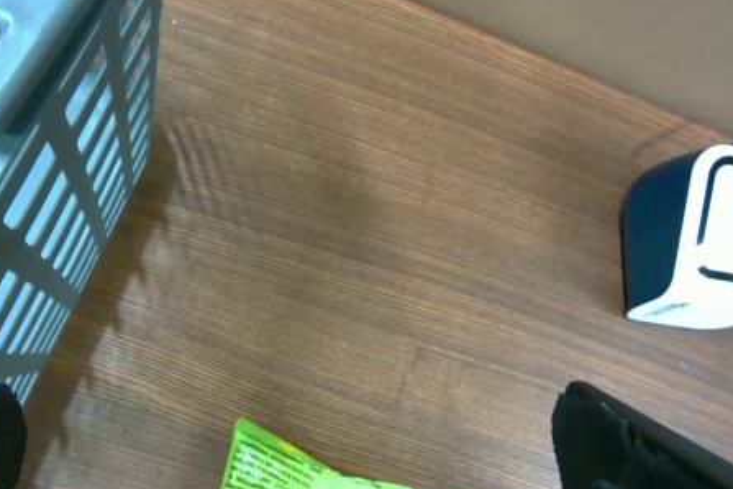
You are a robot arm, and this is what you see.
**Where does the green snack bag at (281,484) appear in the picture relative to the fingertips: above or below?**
below

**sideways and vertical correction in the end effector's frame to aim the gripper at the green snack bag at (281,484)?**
0.7 centimeters left, 19.9 centimeters down

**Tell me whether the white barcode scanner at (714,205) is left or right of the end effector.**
right

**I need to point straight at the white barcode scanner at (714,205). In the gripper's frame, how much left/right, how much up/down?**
28.6 centimeters right, 7.4 centimeters down

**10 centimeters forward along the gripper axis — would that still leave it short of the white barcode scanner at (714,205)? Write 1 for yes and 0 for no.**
1

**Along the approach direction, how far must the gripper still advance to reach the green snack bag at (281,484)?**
14.0 centimeters

